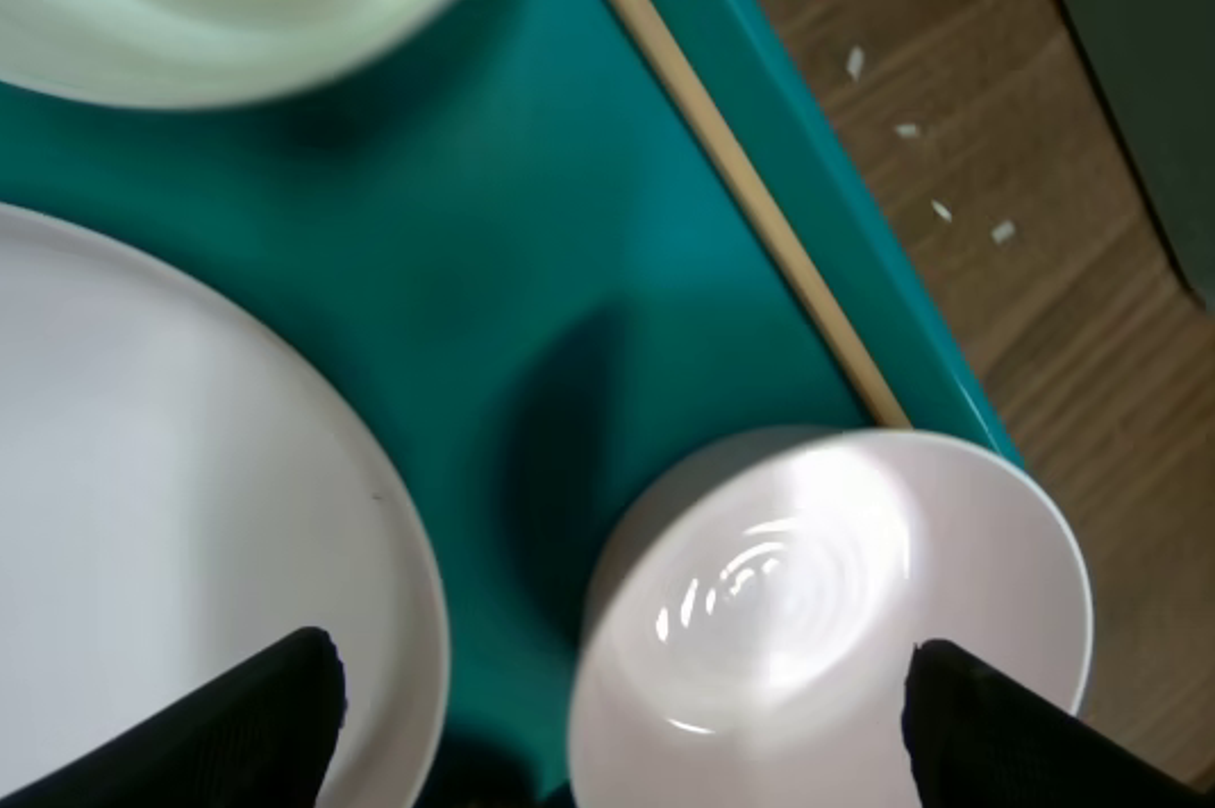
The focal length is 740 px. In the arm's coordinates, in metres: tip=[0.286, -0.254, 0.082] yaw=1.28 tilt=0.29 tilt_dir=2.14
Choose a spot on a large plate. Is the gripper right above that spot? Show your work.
Large plate: pixel (157, 516)
Going straight down, the gripper lands at: (551, 464)
Error right in the picture ~ -0.087 m
Error up in the picture ~ -0.006 m
Picture right, in the arm's axes = (cos(yaw), sin(yaw)) = (cos(1.28), sin(1.28)) = (0.287, 0.958)
Picture up, in the arm's axes = (-sin(yaw), cos(yaw)) = (-0.958, 0.287)
Move = error right * picture right + error up * picture up = -0.087 * (0.287, 0.958) + (-0.006) * (-0.958, 0.287) = (-0.019, -0.085) m
Target = tip + move = (0.286, -0.254) + (-0.019, -0.085) = (0.267, -0.339) m
Length of the move = sqrt((-0.019)**2 + (-0.085)**2) = 0.087 m
Lined up (within 0.02 m)? 0.087 >= 0.02, so no
